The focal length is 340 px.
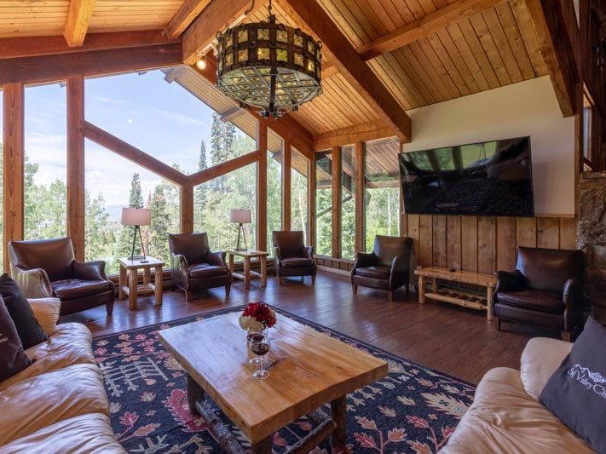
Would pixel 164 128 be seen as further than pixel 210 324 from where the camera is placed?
Yes

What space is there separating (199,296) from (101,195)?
2103mm

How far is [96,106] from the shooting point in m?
5.01

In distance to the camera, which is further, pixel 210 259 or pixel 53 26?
pixel 210 259

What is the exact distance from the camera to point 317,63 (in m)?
2.23

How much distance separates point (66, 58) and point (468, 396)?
593cm

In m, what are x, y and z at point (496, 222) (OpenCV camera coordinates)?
(2.64, -0.06, 4.68)

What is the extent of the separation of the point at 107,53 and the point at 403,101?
4454 mm

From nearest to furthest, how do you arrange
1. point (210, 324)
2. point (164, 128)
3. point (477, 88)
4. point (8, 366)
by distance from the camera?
point (8, 366), point (210, 324), point (477, 88), point (164, 128)

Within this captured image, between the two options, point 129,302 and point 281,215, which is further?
point 281,215

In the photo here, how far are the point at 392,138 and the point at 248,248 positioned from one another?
3274 mm

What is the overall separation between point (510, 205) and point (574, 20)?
2.19m

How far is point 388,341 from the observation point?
3296 millimetres

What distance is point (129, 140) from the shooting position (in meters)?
5.29

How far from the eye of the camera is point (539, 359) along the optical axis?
176cm

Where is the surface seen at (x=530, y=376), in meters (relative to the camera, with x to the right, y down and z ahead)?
(1.13, 0.74, 1.70)

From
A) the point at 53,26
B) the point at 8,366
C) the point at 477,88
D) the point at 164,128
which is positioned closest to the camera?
the point at 8,366

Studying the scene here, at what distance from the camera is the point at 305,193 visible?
7223 millimetres

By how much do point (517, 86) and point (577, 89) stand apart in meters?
0.65

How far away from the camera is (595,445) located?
123 cm

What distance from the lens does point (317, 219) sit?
720 centimetres

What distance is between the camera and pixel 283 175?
270 inches

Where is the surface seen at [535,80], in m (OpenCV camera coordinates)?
(2.88, -1.82, 4.25)
